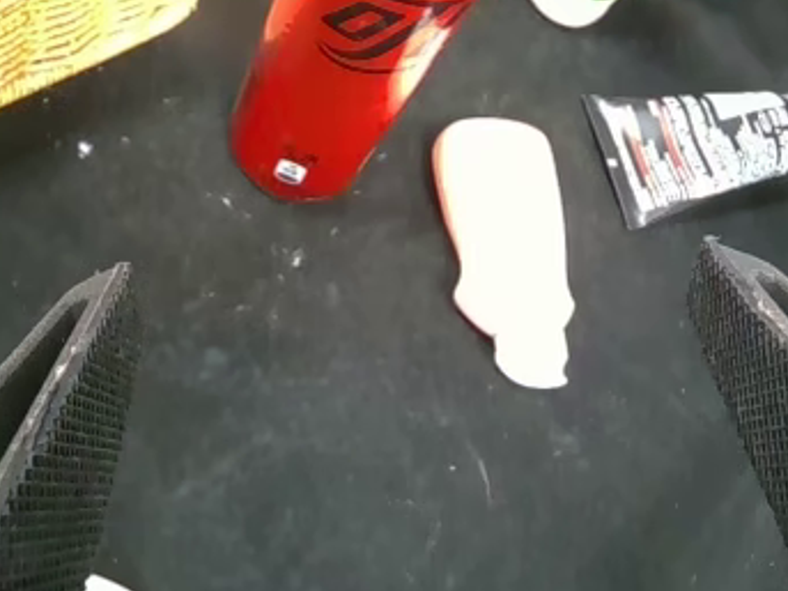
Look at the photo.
Prompt: If the white curvy bottle near column 495, row 155 tows the dark printed tube behind it, which way is the pair heading in the image, right or left?
Response: left

Prompt: Seen through the front of a slide of this image, which side holds the dark printed tube, left or right?
Response: right

